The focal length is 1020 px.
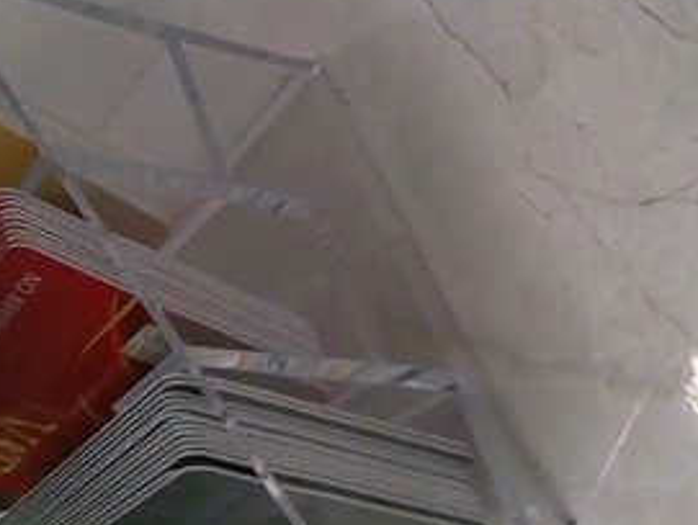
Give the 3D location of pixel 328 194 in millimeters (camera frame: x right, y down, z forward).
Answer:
(-4, -12, 187)

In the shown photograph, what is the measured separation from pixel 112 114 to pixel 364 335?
0.085 metres

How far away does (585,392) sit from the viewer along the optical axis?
0.508ft

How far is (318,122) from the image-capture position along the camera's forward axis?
0.186 m

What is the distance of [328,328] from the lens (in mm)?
192

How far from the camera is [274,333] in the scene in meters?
0.174

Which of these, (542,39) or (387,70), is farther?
(387,70)

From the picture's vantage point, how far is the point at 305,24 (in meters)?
0.184

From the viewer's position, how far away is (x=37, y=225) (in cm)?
15.9

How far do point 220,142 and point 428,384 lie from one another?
6.7 centimetres

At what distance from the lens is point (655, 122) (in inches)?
5.50

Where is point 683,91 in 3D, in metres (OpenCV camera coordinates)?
(0.045, -0.023, 0.136)

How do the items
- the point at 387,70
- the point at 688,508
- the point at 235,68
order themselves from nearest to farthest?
the point at 688,508 → the point at 387,70 → the point at 235,68

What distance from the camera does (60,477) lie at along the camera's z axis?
170 millimetres

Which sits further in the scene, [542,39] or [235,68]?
[235,68]

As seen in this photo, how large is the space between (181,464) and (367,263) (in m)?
0.056

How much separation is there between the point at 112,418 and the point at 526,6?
8.9cm

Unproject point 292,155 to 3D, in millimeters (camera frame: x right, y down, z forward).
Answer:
(-10, -20, 192)

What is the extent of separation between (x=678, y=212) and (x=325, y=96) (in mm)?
70

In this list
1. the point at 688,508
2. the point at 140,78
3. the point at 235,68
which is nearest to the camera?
the point at 688,508

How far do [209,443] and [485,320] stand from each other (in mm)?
50

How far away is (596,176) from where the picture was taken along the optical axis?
14.7 cm
